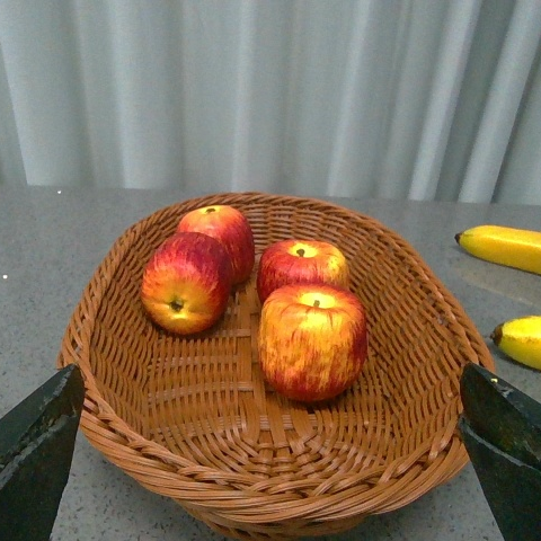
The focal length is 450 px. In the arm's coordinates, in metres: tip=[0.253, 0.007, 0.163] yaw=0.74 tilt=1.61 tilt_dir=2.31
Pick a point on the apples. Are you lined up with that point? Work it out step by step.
Apples: at (312, 338)
Going straight down, the gripper lands: below the picture
Error right in the picture ≈ 0.042 m
Error up in the picture ≈ 0.125 m
Picture right, in the arm's axes = (cos(yaw), sin(yaw)) = (cos(0.74), sin(0.74)) = (0.738, 0.674)
Picture up, in the arm's axes = (-sin(yaw), cos(yaw)) = (-0.674, 0.738)
Move = error right * picture right + error up * picture up = 0.042 * (0.738, 0.674) + 0.125 * (-0.674, 0.738) = (-0.053, 0.121) m
Goal = tip + move = (0.253, 0.007) + (-0.053, 0.121) = (0.200, 0.128) m
Distance to move = sqrt((-0.053)^2 + 0.121^2) = 0.132 m
Lined up (within 0.02 m)? 0.132 >= 0.02, so no
